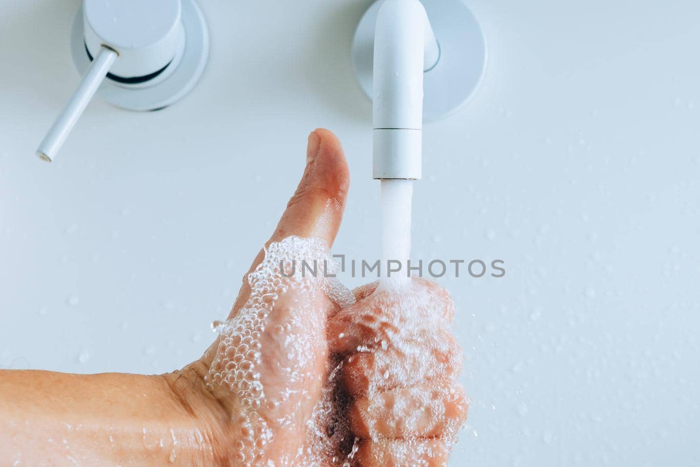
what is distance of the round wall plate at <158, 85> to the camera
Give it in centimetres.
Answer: Approximately 59.6 centimetres.
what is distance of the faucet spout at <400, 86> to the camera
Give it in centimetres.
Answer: Approximately 46.8 centimetres.
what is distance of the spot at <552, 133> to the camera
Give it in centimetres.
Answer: Approximately 60.4 centimetres.
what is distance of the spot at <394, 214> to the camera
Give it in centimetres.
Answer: Approximately 49.5 centimetres.
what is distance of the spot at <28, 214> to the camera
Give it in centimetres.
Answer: Approximately 61.4 centimetres.
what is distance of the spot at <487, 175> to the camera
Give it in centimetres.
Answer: Approximately 60.7 centimetres.
